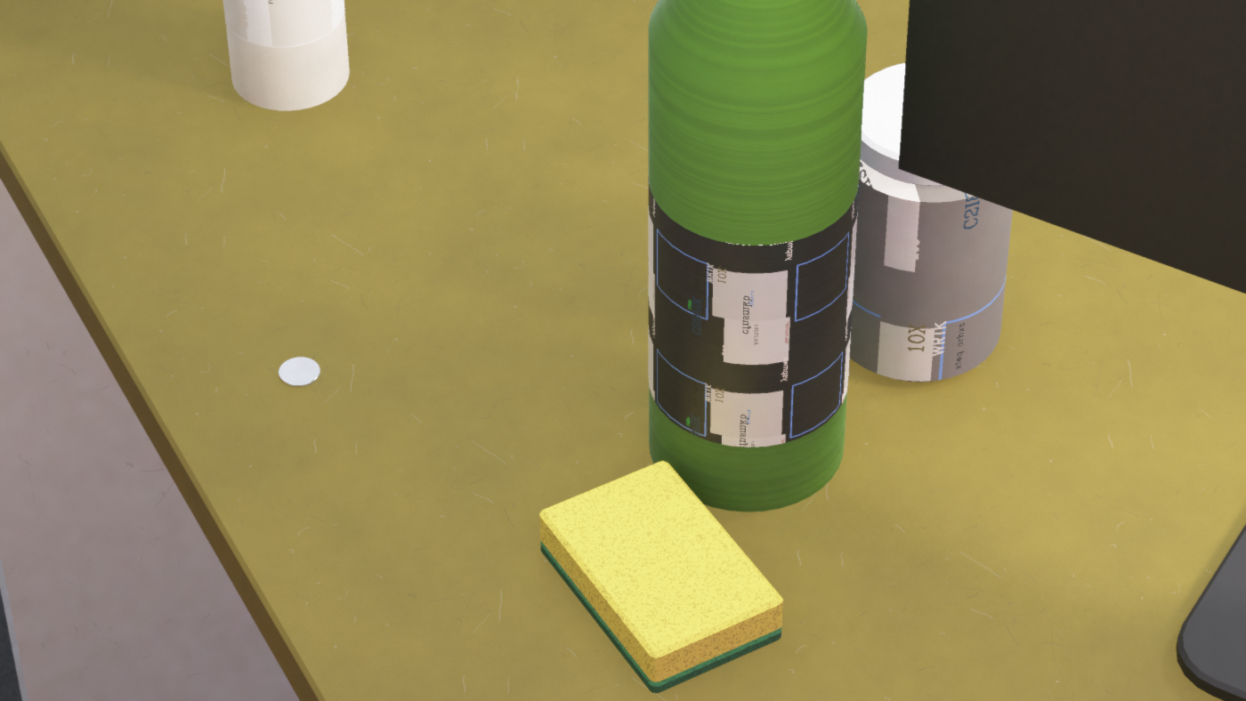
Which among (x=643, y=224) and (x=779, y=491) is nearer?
(x=779, y=491)

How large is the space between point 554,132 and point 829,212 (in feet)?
1.066

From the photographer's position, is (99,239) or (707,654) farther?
(99,239)

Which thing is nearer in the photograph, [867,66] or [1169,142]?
[1169,142]

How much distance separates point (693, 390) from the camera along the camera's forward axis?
4.614 feet

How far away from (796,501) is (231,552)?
24.9 cm

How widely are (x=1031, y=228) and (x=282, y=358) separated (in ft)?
1.201

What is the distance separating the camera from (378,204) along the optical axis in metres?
1.602

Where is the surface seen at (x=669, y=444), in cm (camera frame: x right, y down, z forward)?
(2.1, 4.1, 144.2)

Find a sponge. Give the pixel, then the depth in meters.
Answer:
[660, 576], 1.383 meters

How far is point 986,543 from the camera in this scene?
143.1cm

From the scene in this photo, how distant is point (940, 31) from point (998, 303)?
7.84 inches

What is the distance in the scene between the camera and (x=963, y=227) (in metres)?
1.439

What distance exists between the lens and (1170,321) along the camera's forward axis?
60.48 inches

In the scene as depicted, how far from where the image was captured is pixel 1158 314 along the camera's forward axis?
1.540m

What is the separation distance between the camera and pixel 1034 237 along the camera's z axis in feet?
5.188

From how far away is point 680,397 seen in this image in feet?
4.644

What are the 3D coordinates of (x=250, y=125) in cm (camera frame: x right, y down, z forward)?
(-18.7, -11.3, 164.7)
